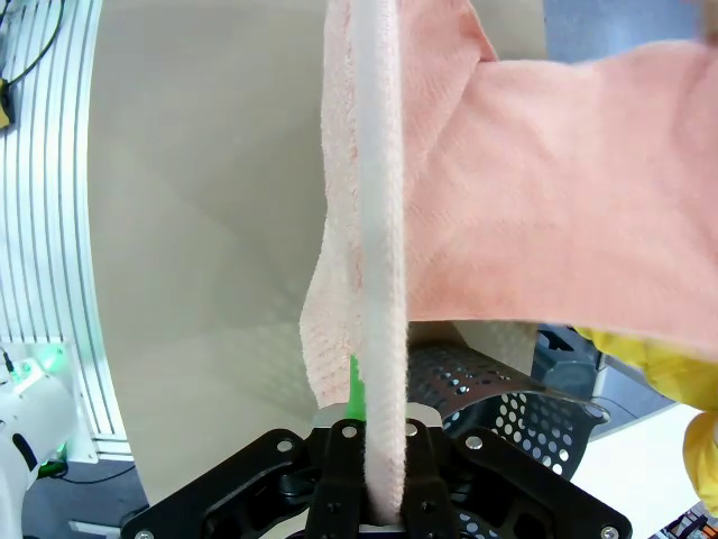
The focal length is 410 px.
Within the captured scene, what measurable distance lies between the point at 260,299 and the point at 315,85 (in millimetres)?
257

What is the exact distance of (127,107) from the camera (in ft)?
1.26

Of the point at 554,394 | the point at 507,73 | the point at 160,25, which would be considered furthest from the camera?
the point at 507,73

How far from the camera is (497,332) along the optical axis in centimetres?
55.2

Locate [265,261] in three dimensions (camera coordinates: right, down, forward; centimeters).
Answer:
(-11.0, -2.0, 46.0)

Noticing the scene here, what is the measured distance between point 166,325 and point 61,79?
1.460 ft

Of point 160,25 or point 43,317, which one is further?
point 43,317

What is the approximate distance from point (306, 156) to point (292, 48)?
0.13 m

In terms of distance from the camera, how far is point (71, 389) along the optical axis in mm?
558

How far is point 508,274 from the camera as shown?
1.430 ft

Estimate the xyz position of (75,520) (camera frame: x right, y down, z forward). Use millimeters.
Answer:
(-1437, 1222, 1417)

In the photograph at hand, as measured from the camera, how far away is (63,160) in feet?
1.62

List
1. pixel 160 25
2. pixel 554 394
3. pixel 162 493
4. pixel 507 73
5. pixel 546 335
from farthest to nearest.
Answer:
pixel 546 335 → pixel 162 493 → pixel 507 73 → pixel 160 25 → pixel 554 394

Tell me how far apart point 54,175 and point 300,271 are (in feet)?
1.44

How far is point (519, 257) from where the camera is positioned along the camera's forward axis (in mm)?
433

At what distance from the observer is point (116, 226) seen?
0.41 meters

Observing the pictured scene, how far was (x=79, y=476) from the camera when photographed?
1.38 m

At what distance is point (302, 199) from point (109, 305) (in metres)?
0.27

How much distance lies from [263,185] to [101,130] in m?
0.21

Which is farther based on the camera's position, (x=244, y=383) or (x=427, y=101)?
(x=244, y=383)

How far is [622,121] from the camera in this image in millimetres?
391

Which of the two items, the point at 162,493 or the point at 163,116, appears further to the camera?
the point at 162,493

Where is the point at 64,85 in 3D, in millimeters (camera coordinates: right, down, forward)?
(-468, -304, 468)
